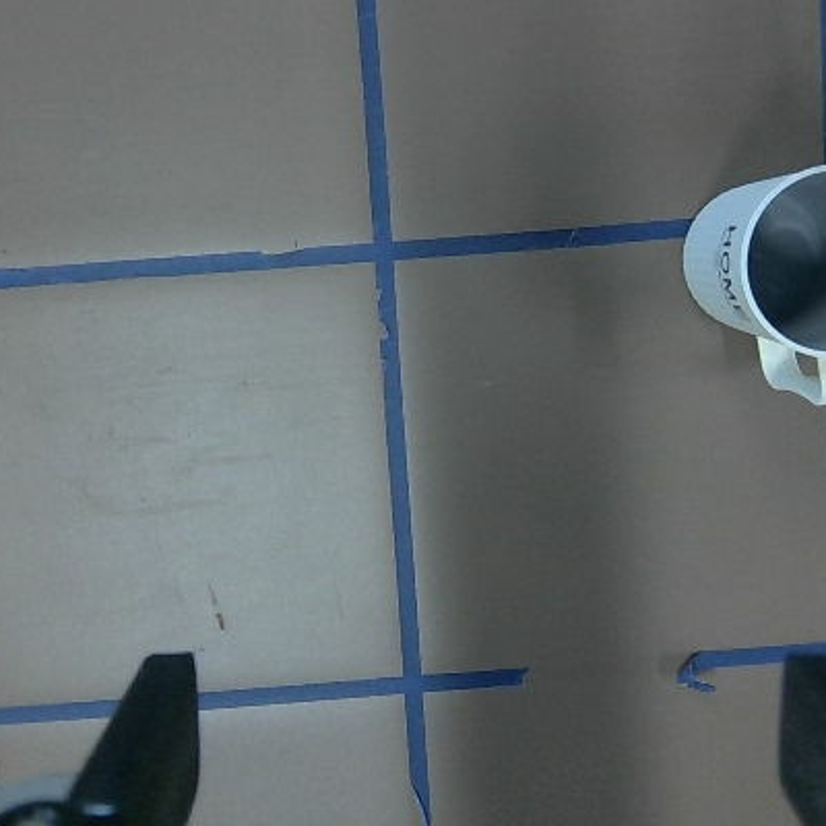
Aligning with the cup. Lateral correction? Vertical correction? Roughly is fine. Aligning the claw with the cup in the gripper's frame takes 19 centimeters right and 6 centimeters up.
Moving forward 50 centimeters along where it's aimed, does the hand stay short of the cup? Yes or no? No
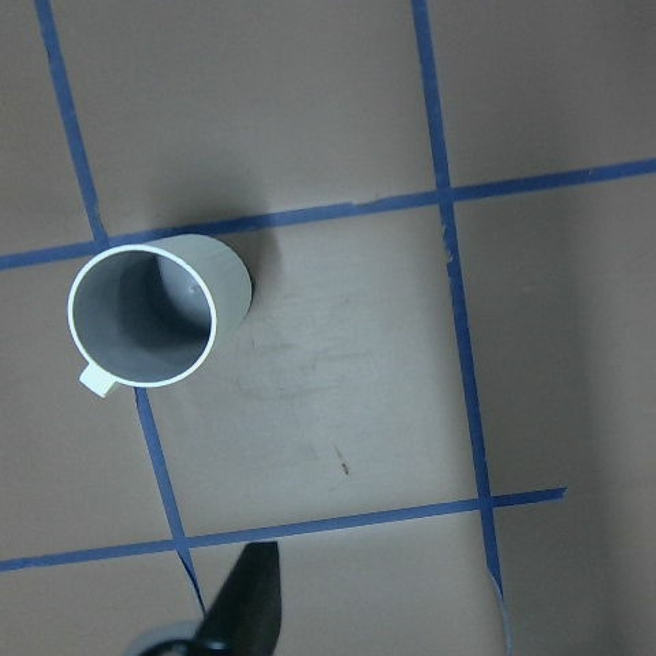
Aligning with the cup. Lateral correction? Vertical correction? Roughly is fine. Aligning the claw with the cup in the gripper's frame takes 20 centimeters left and 4 centimeters up.
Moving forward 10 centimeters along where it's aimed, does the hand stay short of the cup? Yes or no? Yes
